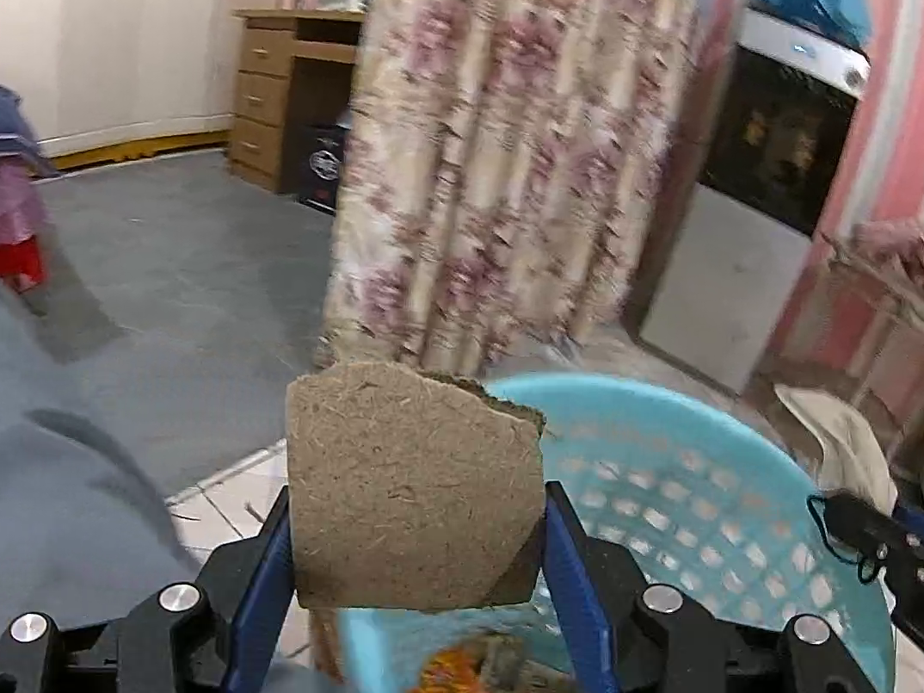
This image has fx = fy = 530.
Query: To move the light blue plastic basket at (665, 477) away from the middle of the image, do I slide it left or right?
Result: Right
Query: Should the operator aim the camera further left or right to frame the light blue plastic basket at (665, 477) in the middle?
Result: Right
